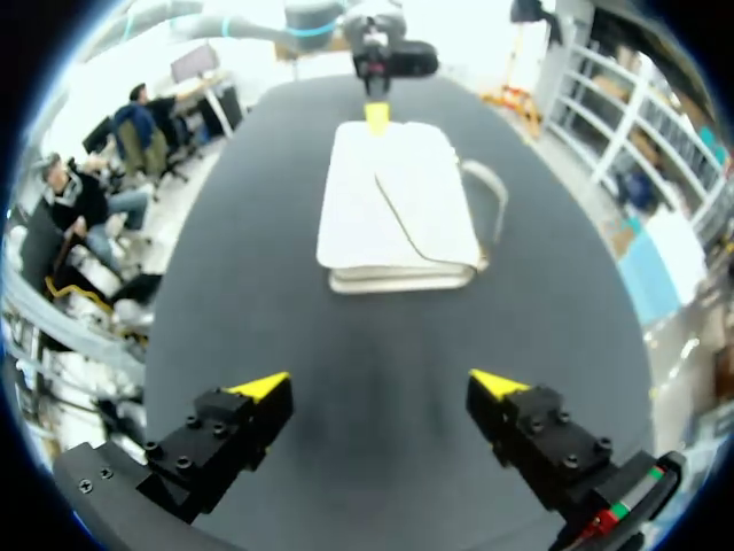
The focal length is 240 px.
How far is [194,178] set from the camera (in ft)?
5.08

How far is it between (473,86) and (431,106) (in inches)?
105.26

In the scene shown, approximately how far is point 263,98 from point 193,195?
142.1 cm

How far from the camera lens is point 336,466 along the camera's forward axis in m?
0.16

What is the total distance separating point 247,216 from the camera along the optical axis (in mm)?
280

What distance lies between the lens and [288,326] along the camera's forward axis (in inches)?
8.41

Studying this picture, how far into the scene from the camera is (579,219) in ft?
1.00

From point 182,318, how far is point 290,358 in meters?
0.15

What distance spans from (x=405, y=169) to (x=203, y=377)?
0.29 meters

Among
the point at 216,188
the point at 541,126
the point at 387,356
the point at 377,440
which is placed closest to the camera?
the point at 377,440

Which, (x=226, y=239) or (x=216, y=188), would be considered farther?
(x=216, y=188)

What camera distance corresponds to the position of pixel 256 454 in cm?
6.7

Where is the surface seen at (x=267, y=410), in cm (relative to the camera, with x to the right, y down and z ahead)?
(-4.5, 5.1, 8.3)

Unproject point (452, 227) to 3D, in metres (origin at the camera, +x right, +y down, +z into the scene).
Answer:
(0.061, -0.048, 0.193)

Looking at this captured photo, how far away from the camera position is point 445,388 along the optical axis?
0.19 metres

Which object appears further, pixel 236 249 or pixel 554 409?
pixel 236 249

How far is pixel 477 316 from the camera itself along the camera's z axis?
0.22 meters

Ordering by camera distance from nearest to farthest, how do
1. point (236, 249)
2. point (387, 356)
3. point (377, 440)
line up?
point (377, 440) < point (387, 356) < point (236, 249)

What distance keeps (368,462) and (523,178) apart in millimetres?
458

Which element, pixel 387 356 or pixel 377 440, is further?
pixel 387 356

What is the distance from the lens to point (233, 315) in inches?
8.50

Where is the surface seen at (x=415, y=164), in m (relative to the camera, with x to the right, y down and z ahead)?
(0.038, -0.125, 0.229)

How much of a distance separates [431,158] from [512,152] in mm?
290
